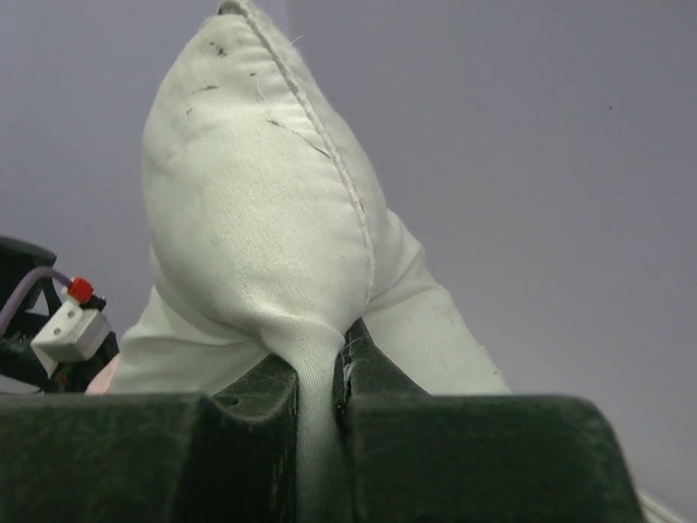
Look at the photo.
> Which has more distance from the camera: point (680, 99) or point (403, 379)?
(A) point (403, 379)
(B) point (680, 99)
B
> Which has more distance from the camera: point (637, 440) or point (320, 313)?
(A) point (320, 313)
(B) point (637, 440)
B
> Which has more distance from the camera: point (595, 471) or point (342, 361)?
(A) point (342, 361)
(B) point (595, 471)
A
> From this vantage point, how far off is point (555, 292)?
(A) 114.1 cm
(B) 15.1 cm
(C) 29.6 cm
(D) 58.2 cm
D
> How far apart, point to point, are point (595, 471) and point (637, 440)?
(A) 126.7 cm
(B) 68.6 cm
B
